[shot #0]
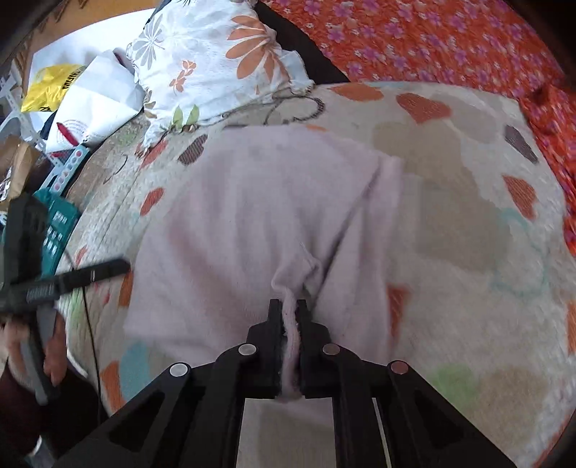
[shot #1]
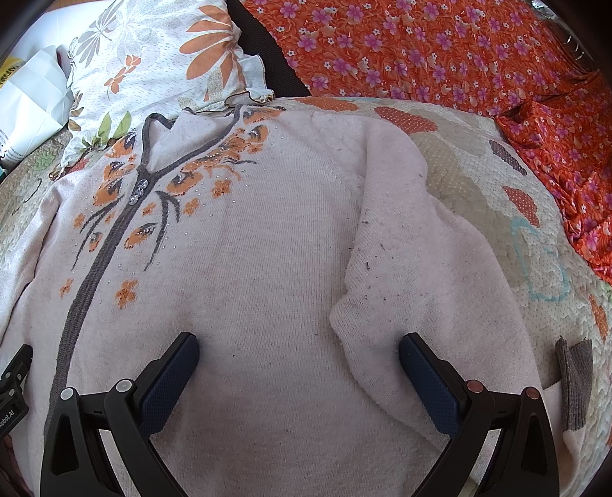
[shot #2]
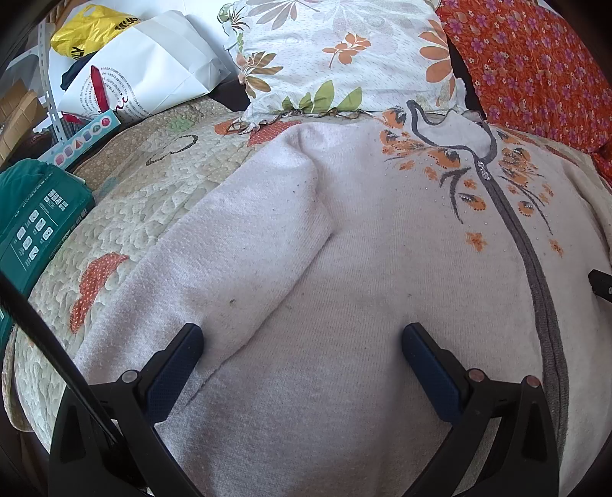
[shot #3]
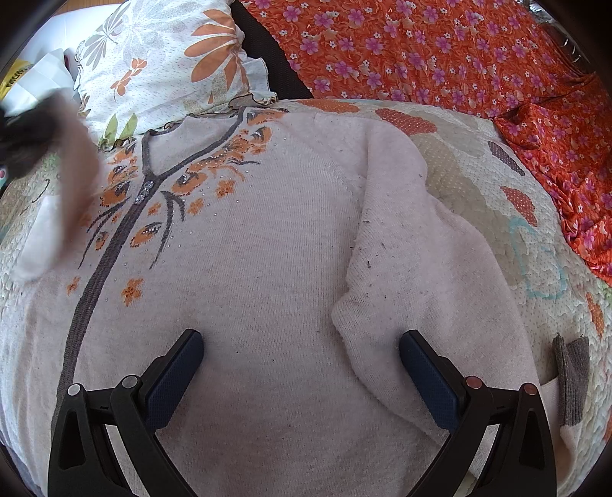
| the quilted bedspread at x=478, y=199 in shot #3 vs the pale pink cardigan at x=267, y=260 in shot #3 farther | the quilted bedspread |
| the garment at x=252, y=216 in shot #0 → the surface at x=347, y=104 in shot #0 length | 24.5 centimetres |
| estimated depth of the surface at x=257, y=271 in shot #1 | 12.4 centimetres |
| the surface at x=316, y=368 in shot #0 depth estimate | 7.1 centimetres |
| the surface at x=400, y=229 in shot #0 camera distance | 17.3 centimetres |
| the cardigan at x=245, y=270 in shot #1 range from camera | 12.5 centimetres |
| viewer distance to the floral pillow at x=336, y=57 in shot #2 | 27.1 centimetres |
